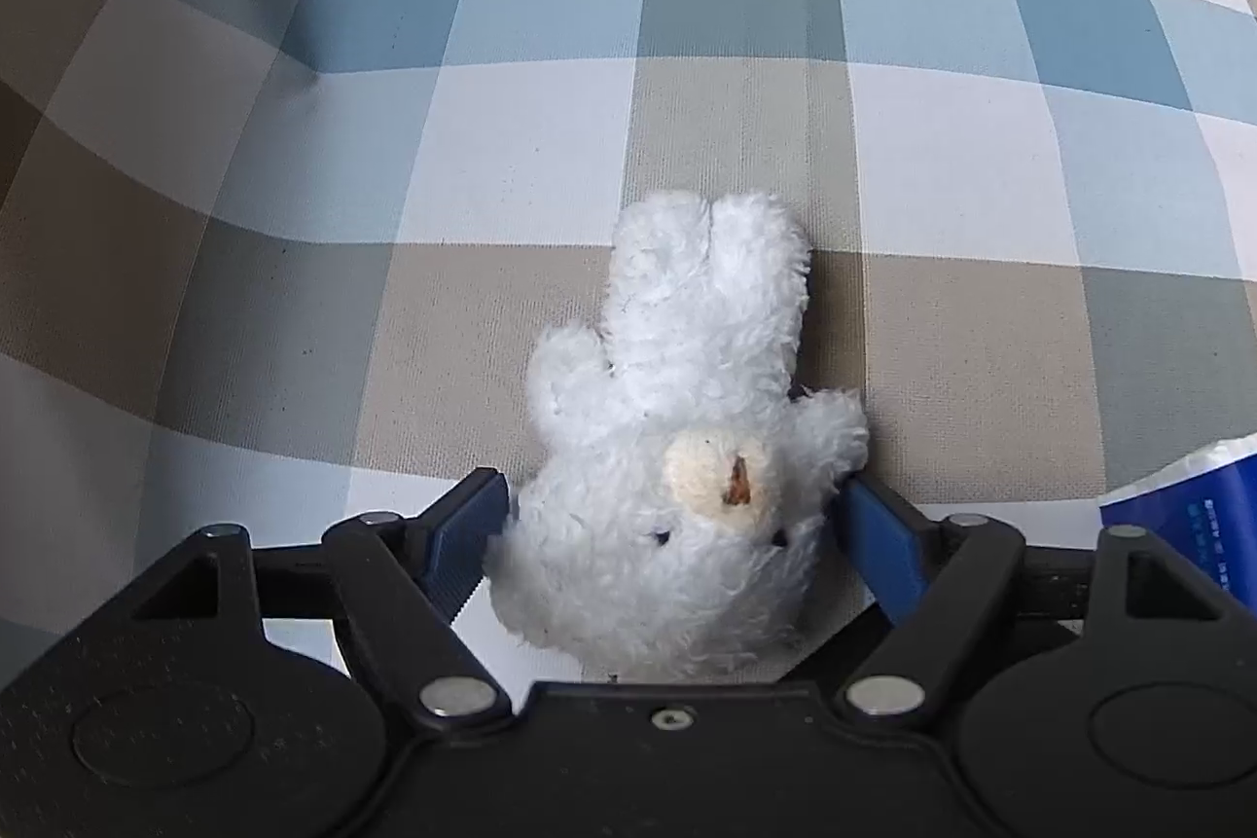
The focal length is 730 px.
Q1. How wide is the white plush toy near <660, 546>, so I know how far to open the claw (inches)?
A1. Somewhere near 2.4 in.

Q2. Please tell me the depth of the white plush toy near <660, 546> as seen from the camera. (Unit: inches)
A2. Somewhere near 4.4 in.

